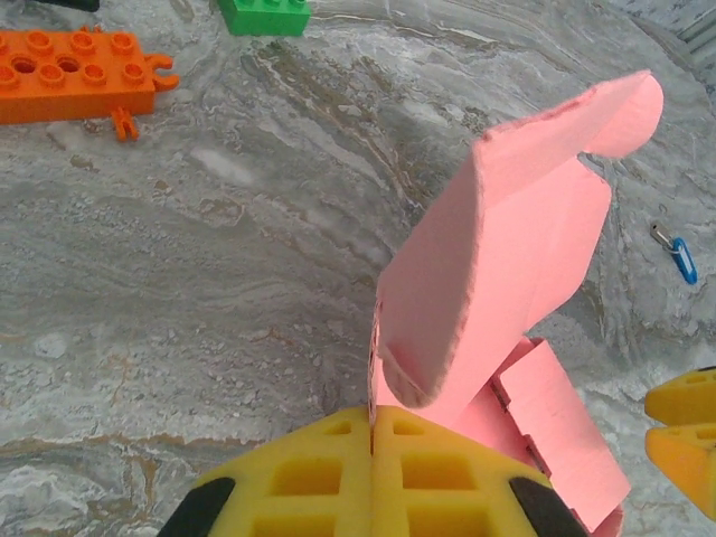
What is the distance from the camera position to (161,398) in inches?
7.36

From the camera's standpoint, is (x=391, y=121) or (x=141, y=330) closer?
(x=141, y=330)

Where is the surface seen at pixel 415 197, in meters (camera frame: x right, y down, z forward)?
(0.034, -0.047, 0.289)

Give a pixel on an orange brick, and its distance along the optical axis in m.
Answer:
[73,73], 0.191 m

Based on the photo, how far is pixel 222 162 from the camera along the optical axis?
232 mm

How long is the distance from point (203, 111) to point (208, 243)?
76 mm

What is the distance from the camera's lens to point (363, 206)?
0.267m

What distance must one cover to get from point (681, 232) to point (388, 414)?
0.493m

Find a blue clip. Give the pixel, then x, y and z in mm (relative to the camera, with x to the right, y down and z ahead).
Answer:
(677, 257), at (307, -11, 424)

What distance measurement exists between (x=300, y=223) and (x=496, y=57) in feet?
0.852

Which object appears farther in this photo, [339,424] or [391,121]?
[391,121]

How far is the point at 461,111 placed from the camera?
1.107 feet

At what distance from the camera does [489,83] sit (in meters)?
0.366

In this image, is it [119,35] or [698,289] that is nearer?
[119,35]

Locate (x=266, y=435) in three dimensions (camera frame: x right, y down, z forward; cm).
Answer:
(-4.5, 7.7, 20.3)

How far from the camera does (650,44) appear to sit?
55.8 cm

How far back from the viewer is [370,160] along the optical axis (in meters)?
0.280

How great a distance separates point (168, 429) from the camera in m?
0.185

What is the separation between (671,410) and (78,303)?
12.47 inches
